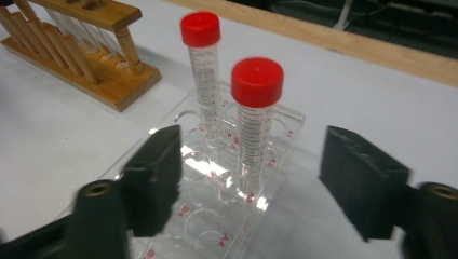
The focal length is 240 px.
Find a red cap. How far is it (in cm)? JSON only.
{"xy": [258, 76], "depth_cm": 8.8}
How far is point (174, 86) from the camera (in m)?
0.28
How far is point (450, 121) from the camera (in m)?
0.23
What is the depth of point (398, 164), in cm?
6.8
